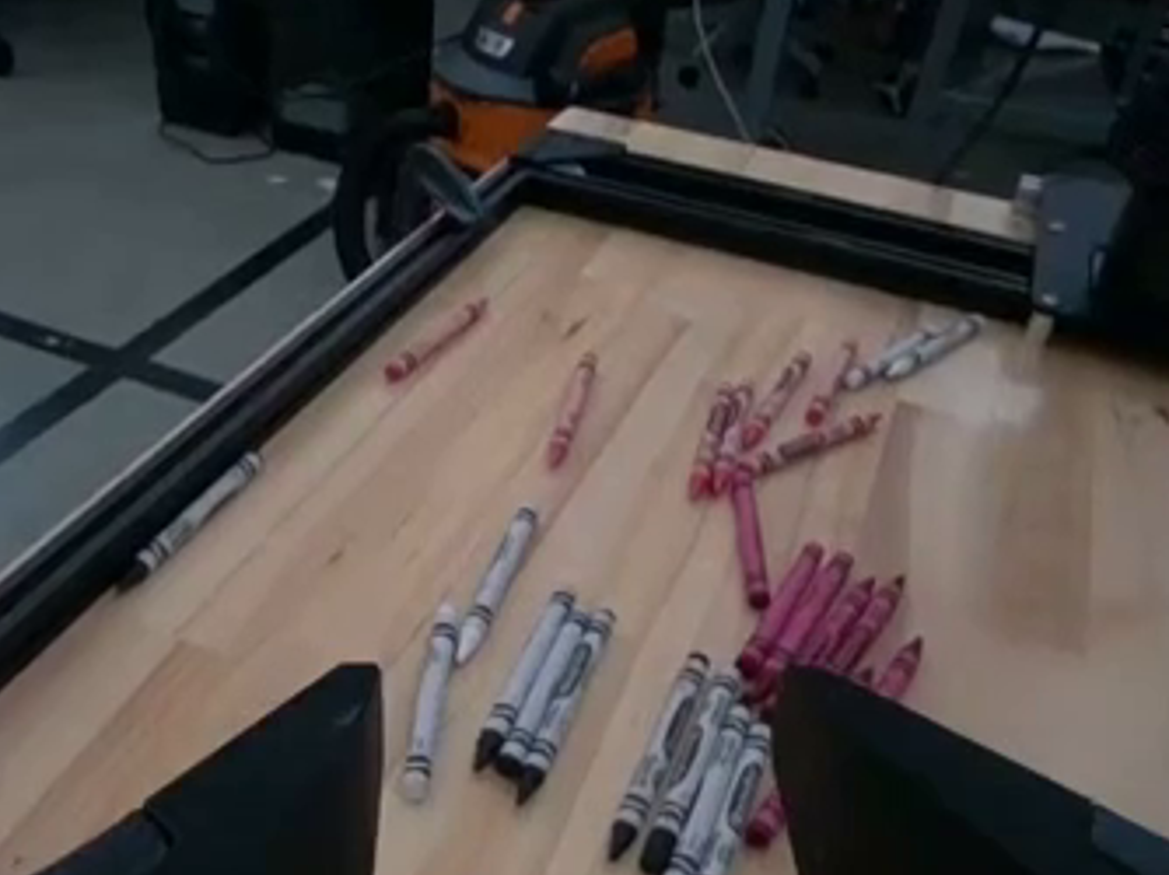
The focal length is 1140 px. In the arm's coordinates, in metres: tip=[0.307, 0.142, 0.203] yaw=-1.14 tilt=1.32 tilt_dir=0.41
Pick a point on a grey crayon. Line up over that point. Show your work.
Grey crayon: pixel (565, 600)
Where the gripper would land: below the image
Gap right in the image ≈ 0.024 m
Gap up in the image ≈ 0.249 m
Image right, in the arm's axes = (cos(yaw), sin(yaw)) = (cos(-1.14), sin(-1.14)) = (0.418, -0.909)
Image up, in the arm's axes = (-sin(yaw), cos(yaw)) = (0.909, 0.418)
Move = gap right × image right + gap up × image up = 0.024 × (0.418, -0.909) + 0.249 × (0.909, 0.418) = (0.236, 0.082) m
New position = tip + move = (0.307, 0.142) + (0.236, 0.082) = (0.543, 0.224) m
Distance to move = √(0.236² + 0.082²) = 0.250 m
Lined up before the move (within 0.02 m)? 0.250 ≥ 0.02, so no
